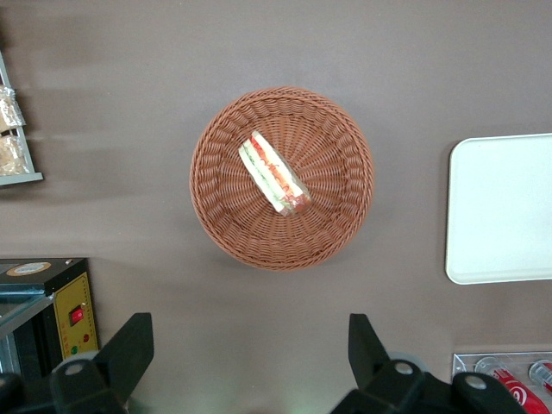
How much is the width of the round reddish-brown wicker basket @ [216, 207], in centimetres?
About 29.4 cm.

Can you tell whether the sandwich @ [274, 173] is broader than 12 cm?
Nope.

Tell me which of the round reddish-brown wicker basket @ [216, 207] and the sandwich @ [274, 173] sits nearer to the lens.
It's the sandwich.

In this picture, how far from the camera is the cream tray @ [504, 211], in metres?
Close to 0.596 m.

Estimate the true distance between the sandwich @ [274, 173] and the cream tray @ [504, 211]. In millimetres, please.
~430 mm

